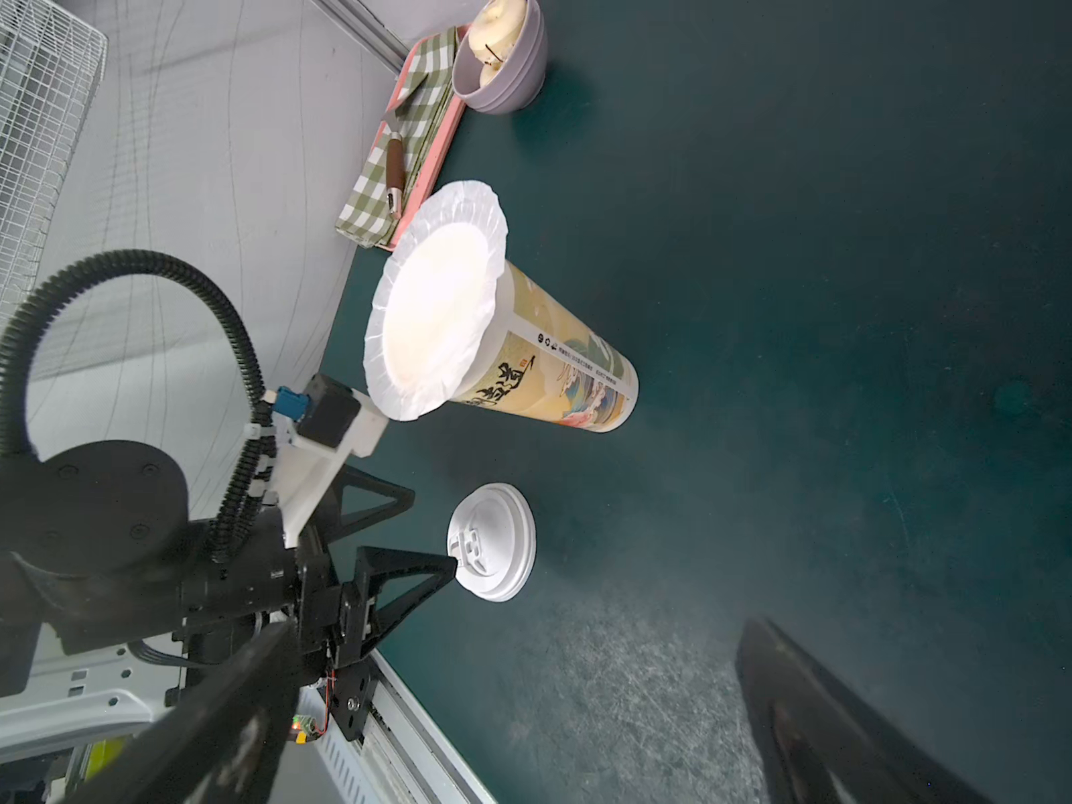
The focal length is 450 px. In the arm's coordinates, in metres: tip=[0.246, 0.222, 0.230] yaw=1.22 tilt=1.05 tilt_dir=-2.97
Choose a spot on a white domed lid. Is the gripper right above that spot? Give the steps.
White domed lid: at (490, 528)
Spot straight below the gripper: (767, 618)
Offset right in the picture ≈ -0.193 m
Offset up in the picture ≈ 0.057 m
Picture right, in the arm's axes = (cos(yaw), sin(yaw)) = (cos(1.22), sin(1.22)) = (0.344, 0.939)
Picture up, in the arm's axes = (-sin(yaw), cos(yaw)) = (-0.939, 0.344)
Move = offset right * picture right + offset up * picture up = -0.193 * (0.344, 0.939) + 0.057 * (-0.939, 0.344) = (-0.120, -0.162) m
Target = tip + move = (0.246, 0.222) + (-0.120, -0.162) = (0.126, 0.060) m
Length of the move = sqrt((-0.120)^2 + (-0.162)^2) = 0.202 m
Lined up (within 0.02 m)? 0.202 >= 0.02, so no
